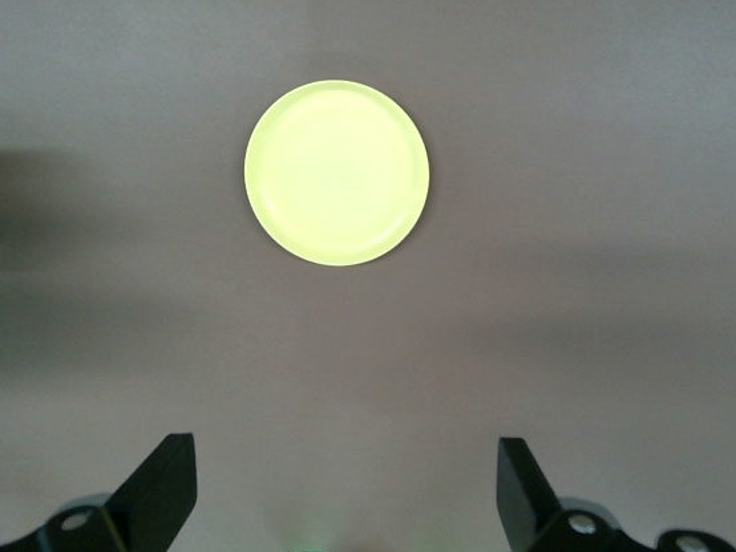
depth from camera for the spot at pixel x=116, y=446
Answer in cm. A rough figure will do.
61 cm.
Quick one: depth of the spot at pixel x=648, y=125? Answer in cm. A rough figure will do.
50 cm.
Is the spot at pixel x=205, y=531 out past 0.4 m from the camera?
Yes.
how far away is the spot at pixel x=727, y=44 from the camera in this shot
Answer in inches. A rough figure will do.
19 in.
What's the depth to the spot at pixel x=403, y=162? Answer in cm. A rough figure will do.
51 cm.
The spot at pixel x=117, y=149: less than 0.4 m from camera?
No.
